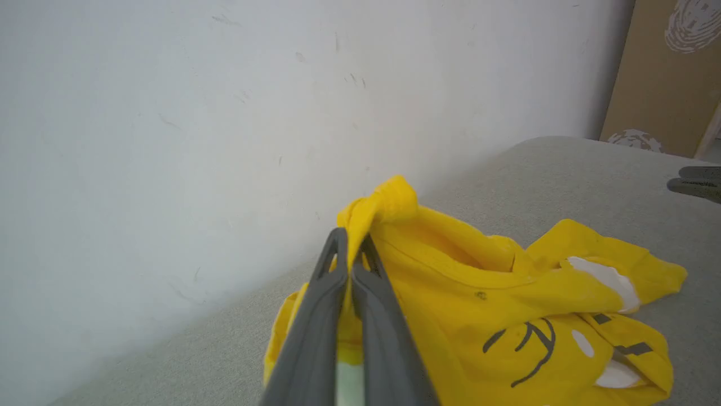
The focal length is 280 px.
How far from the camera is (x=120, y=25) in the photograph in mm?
295

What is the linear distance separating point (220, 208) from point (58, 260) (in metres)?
0.213

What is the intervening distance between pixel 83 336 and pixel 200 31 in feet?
1.577

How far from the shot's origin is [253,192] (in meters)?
0.445

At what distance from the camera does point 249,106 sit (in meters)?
0.391

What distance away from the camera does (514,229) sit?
0.356 meters

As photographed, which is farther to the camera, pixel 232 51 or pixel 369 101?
pixel 369 101

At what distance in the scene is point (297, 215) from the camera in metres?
0.500

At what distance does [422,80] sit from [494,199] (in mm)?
246

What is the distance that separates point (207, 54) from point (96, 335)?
1.501 feet

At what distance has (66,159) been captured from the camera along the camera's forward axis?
318mm

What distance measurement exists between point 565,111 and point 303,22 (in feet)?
2.555

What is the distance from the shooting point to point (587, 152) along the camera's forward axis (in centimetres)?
50.7

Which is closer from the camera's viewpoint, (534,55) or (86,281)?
(86,281)

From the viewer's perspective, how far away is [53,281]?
35.9 cm

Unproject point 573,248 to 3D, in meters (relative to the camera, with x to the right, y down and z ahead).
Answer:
(0.220, 0.053, 0.280)

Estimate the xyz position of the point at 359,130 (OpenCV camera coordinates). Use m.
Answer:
(0.002, -0.115, 0.488)

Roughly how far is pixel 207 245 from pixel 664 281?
56.1 cm

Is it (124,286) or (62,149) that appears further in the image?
(124,286)

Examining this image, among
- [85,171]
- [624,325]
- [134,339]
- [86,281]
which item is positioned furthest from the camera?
[134,339]

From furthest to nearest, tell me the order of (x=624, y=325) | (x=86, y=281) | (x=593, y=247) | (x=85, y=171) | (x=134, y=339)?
(x=134, y=339)
(x=86, y=281)
(x=85, y=171)
(x=593, y=247)
(x=624, y=325)

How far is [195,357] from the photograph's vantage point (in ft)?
0.963

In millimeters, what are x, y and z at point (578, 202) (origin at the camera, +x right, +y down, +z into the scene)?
(304, 8, 377)
